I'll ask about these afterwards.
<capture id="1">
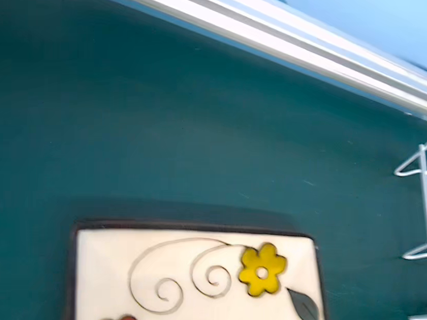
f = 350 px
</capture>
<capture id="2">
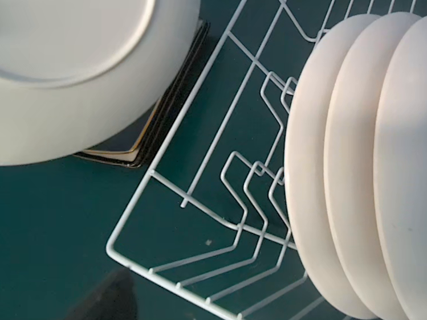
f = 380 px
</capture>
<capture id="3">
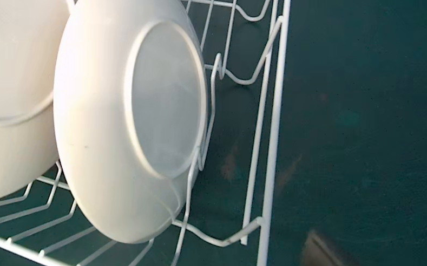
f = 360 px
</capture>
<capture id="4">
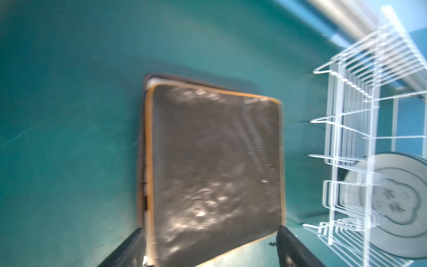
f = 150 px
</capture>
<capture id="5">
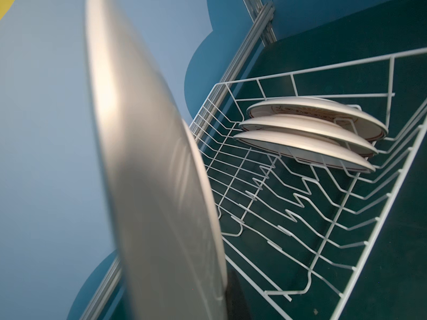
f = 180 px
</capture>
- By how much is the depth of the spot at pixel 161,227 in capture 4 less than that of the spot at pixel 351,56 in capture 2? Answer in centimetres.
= 4.1
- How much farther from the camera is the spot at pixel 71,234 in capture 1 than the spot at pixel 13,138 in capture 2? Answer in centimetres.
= 6.3
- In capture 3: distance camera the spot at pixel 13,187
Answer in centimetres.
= 22.1
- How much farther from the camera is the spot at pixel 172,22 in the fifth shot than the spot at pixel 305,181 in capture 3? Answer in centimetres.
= 13.2
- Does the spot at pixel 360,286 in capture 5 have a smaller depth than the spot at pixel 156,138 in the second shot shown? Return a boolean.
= true
